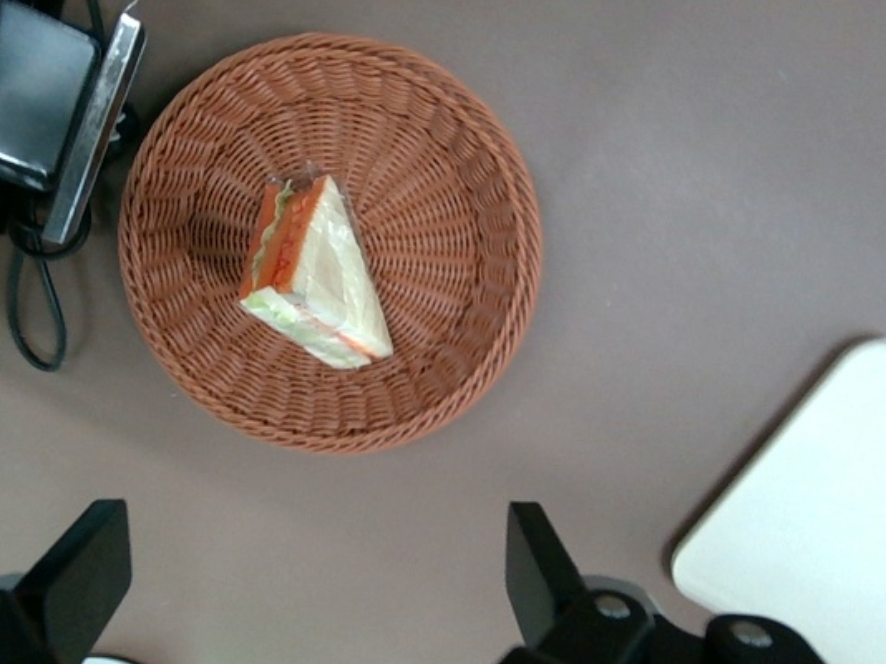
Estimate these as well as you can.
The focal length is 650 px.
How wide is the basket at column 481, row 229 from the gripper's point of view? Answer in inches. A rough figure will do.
approx. 11 in
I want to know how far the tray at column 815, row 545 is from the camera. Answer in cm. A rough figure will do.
approx. 54 cm
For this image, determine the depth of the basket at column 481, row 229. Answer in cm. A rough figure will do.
approx. 47 cm
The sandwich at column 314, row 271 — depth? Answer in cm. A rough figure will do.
approx. 39 cm
